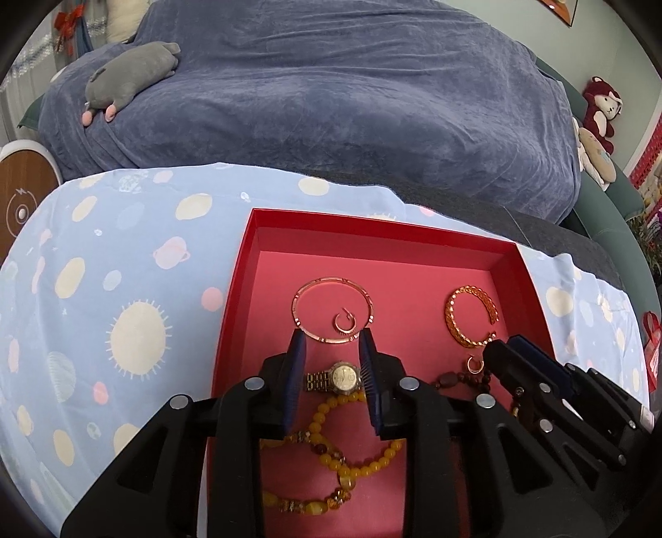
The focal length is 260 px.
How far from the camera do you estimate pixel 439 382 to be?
0.542ft

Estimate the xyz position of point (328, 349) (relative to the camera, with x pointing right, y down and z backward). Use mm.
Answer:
(-2, 57, -175)

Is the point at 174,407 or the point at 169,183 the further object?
the point at 169,183

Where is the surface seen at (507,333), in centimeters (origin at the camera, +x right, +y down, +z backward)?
(17.0, 6.2, -19.7)

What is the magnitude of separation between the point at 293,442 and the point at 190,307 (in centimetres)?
12.6

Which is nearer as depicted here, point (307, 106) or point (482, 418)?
point (482, 418)

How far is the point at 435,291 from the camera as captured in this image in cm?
21.4

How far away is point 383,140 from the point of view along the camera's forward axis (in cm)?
62.1

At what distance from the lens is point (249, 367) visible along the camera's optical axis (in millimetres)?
159

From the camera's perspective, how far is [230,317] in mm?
134

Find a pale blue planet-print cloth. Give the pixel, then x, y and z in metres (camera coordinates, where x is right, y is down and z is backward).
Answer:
(124, 290), at (-0.186, 0.019, -0.173)

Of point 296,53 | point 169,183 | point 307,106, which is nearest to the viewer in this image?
point 169,183

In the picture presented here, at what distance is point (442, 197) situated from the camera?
11.95 inches

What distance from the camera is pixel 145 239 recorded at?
205mm

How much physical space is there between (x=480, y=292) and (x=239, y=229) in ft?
0.780

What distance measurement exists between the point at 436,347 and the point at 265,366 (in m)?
0.146

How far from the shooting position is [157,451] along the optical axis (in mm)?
46

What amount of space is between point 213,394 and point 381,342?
0.404ft
